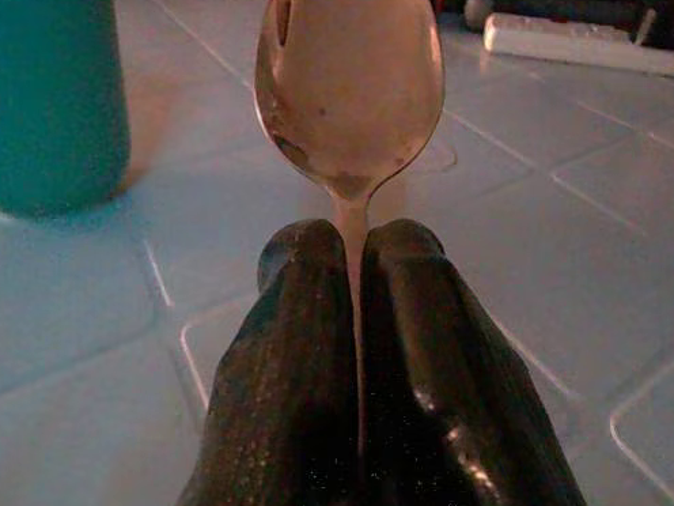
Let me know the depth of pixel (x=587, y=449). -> 154 millimeters
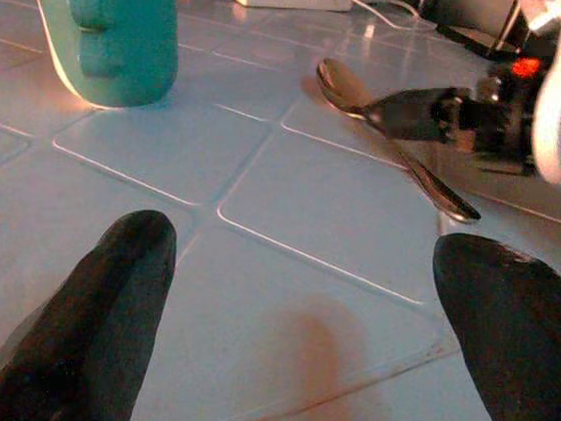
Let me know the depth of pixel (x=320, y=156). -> 240 millimeters
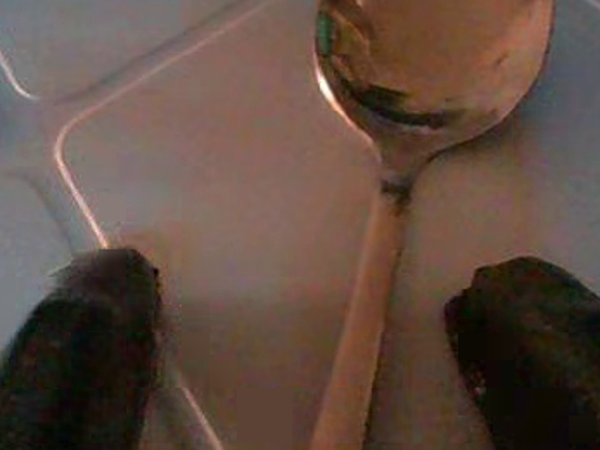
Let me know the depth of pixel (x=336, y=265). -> 108 millimeters
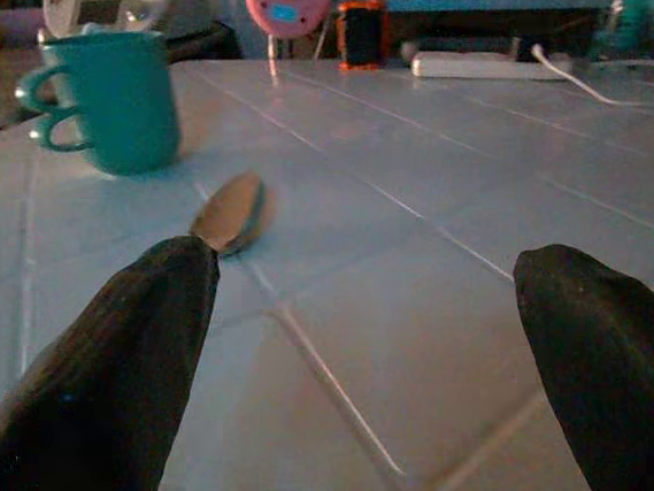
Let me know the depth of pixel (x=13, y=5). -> 1087 millimeters
